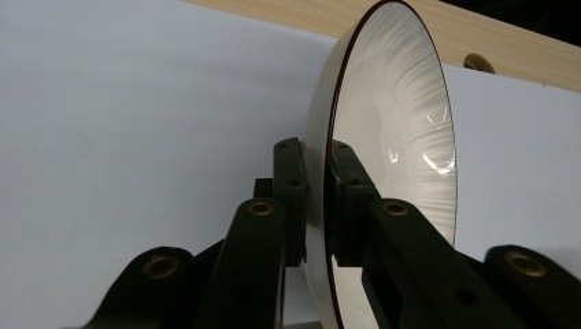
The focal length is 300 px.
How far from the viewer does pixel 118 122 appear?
0.171 metres

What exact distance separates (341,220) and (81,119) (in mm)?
160

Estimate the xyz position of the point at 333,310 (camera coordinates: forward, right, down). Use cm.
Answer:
(8.3, 1.2, 4.1)

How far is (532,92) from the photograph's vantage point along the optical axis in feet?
1.036

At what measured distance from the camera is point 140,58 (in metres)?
0.185

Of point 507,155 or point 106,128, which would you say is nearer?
point 106,128

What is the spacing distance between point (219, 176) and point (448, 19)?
1.066ft

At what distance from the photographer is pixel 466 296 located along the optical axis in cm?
5.1

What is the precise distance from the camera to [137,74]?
182 millimetres

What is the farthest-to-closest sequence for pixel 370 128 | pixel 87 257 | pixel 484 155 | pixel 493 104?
pixel 493 104
pixel 484 155
pixel 370 128
pixel 87 257

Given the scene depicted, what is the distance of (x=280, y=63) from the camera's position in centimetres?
21.9

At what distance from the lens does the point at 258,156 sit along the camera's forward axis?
0.195m

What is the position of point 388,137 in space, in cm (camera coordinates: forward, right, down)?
(19.1, 6.3, -1.7)

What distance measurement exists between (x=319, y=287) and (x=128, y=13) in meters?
0.202

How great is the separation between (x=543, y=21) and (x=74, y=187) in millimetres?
1479

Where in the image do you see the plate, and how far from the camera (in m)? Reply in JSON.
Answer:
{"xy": [400, 129], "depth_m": 0.194}

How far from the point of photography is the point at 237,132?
7.66 inches
